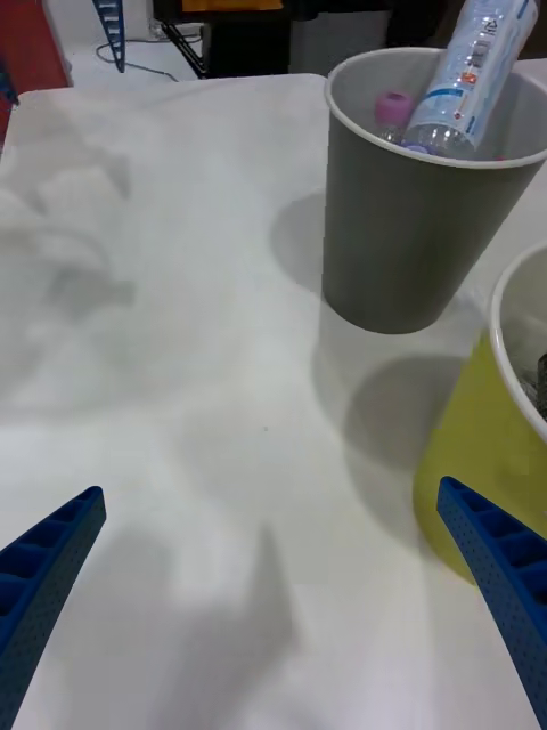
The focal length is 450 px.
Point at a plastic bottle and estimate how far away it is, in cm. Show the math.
Location: (473, 62)
Endpoints: (441, 60), (502, 88)
Size in pixels = sqrt((502 - 441)^2 + (88 - 60)^2) = 67 px
Physical size ≈ 5.7 cm
Depth = focal length * physical size / size in pixels = 450 * 5.7 / 67 = 38.3 cm
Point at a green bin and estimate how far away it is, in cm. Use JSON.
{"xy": [496, 456], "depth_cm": 25.9}
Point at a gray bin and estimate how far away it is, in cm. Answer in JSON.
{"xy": [416, 228], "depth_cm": 38.5}
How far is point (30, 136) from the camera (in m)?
0.724
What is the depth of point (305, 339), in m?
0.516
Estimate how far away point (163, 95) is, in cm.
82.1
